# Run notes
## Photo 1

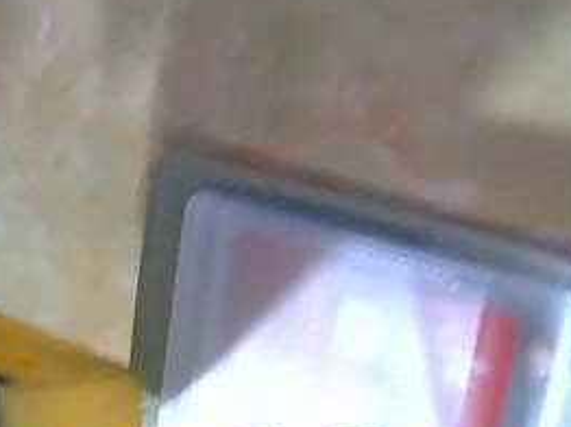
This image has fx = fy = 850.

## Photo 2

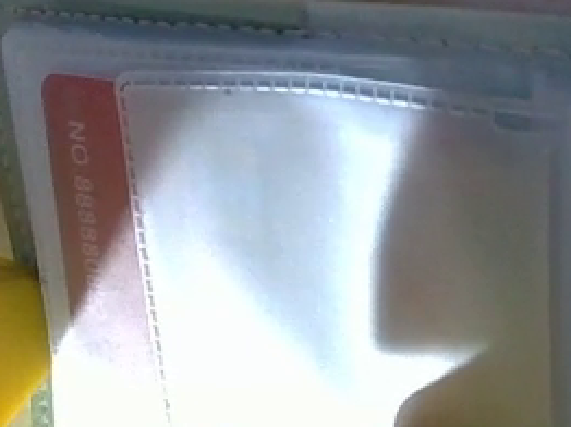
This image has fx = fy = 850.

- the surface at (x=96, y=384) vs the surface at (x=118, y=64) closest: the surface at (x=118, y=64)
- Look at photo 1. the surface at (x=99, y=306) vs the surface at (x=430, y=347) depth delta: 5 cm
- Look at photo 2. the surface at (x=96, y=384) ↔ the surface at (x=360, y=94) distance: 7 cm
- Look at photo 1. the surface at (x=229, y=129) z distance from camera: 17 cm
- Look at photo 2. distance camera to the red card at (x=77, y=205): 12 cm
